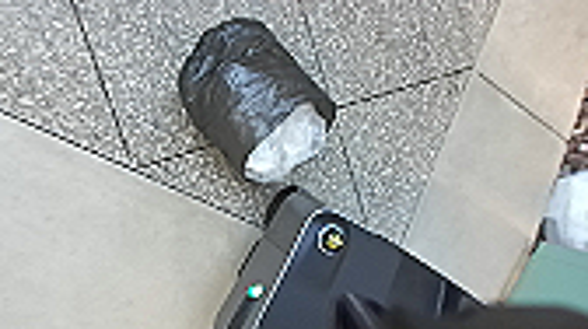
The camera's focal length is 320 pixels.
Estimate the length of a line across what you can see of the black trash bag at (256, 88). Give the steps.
Real span: about 27.6 cm
Edges: (204, 135), (293, 56)
Span in the image = sqrt((293 - 204)^2 + (135 - 56)^2) = 119 px
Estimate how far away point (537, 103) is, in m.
1.150
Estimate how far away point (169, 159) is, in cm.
74.5
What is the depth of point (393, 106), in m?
0.957
